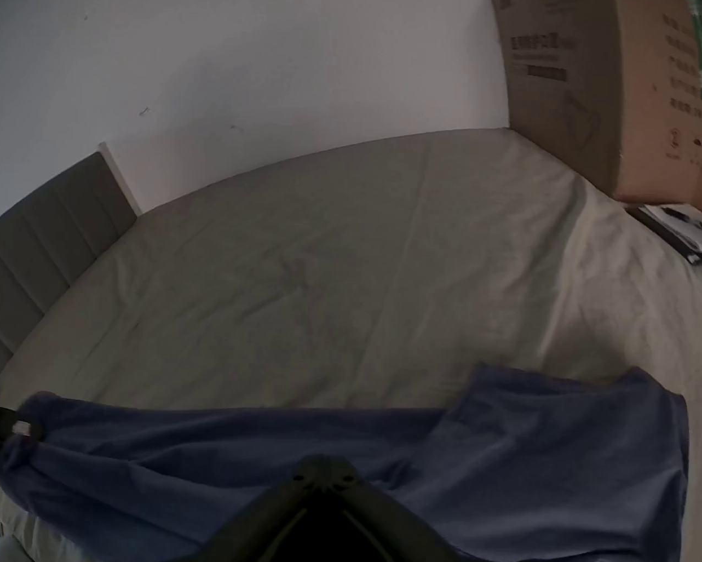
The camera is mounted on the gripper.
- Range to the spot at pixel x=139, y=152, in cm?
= 100.8
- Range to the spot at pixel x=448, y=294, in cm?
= 32.2
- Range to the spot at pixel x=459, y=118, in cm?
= 92.7
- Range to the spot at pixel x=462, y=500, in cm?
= 15.1
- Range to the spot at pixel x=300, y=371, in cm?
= 27.9
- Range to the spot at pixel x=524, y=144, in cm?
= 73.0
